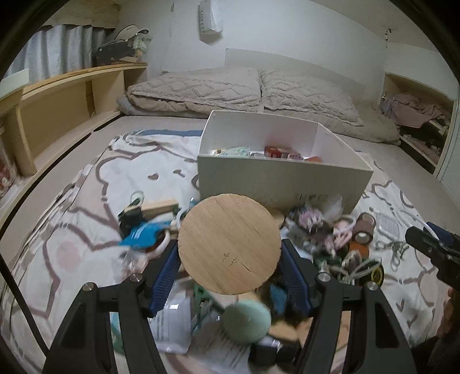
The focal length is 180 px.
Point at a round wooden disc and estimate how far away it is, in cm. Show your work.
Location: (229, 236)
Endpoints: (178, 244), (280, 244)
Apparent size = 280 - 178 = 102 px
Real size: about 6.2 cm
Distance from the camera = focal length * real size / apparent size = 180 * 6.2 / 102 = 10.9 cm
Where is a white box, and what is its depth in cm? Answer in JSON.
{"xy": [280, 183], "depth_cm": 24.6}
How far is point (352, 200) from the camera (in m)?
0.273
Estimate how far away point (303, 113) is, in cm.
79.7
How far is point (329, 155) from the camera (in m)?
0.386
